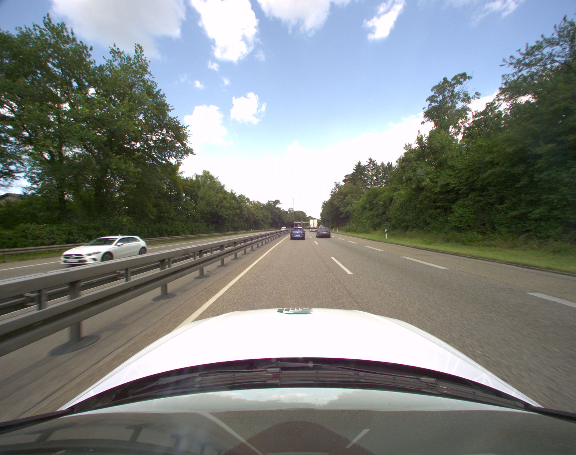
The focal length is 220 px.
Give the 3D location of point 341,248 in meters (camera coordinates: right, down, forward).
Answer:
(3.41, 1.54, 14.91)

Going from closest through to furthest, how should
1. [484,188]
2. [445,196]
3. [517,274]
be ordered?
[517,274] < [484,188] < [445,196]

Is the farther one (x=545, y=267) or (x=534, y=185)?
(x=534, y=185)

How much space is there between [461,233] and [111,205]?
33644 millimetres

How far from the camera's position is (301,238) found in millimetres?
24831

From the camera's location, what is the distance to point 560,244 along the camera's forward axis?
906cm

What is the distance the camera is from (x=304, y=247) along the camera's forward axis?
51.6 ft

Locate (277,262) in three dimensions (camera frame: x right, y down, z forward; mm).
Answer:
(-643, 1541, 9154)

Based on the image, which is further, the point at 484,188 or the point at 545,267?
the point at 484,188

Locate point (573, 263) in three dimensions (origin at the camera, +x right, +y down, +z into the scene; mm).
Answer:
(9465, 1241, 7245)

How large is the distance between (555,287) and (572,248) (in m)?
5.90

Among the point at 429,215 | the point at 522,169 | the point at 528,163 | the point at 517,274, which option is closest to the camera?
the point at 517,274

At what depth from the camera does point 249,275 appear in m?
6.92

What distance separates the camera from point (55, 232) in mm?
17309

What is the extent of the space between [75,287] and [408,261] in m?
10.2

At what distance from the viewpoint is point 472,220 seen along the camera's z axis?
14.2 m

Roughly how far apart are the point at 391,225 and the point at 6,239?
33.9 meters

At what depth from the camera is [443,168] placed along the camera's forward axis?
19.4 m

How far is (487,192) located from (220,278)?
52.9 feet

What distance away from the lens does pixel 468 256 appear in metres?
10.5

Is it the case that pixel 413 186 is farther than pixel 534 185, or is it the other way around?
pixel 413 186

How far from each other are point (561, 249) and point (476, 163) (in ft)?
23.2

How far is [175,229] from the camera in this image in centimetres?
3341
